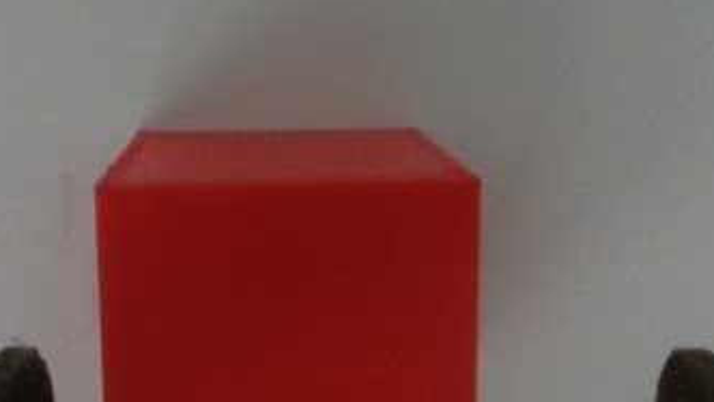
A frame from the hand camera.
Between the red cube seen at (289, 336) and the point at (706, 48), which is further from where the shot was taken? The point at (706, 48).
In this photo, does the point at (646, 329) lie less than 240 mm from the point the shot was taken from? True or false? True.
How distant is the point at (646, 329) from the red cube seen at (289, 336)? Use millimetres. Around 84 mm.
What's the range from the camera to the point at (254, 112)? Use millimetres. Around 164 mm.
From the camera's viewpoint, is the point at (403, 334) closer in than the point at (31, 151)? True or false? True.
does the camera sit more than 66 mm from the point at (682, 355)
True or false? True.
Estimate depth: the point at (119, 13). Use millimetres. Around 158 mm.
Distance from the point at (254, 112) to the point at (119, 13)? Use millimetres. Around 28 mm.
